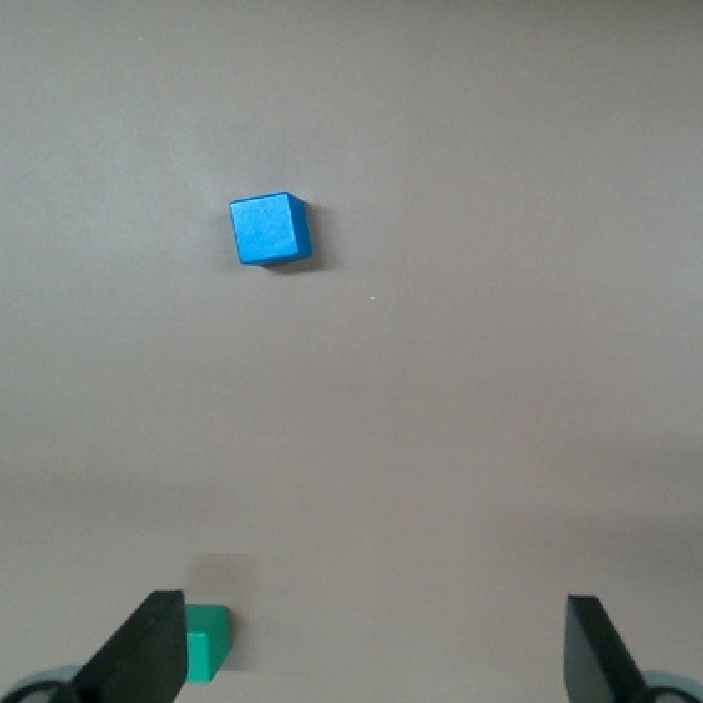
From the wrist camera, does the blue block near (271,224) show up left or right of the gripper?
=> Left
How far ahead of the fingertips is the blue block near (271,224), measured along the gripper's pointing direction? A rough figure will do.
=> Approximately 36 cm
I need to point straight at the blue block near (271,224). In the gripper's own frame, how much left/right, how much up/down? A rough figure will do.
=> Left by 11 cm / up by 14 cm
